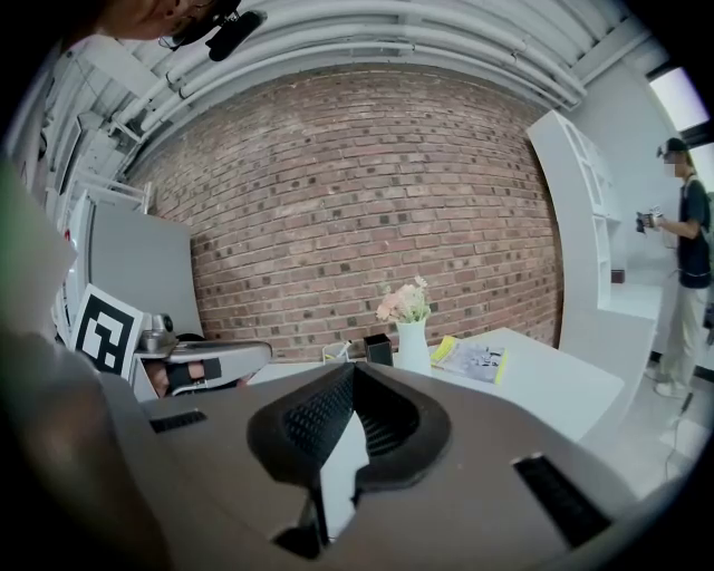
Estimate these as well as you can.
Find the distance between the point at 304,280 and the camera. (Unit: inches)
27.7
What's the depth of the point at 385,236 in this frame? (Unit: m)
0.689
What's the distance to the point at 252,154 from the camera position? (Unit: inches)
25.7
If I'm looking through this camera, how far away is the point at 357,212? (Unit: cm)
68.0
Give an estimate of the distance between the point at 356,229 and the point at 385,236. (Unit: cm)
12.6
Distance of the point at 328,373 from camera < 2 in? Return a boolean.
False
